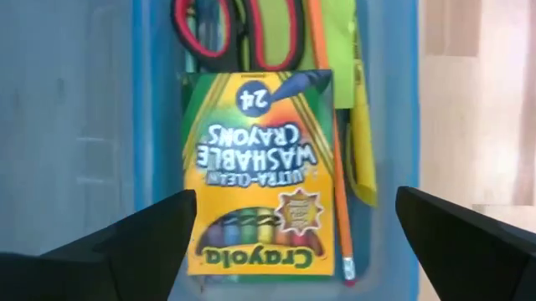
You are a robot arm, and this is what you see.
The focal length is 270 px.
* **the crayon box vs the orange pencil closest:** the crayon box
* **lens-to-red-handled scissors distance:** 0.152m
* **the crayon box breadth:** 0.066m
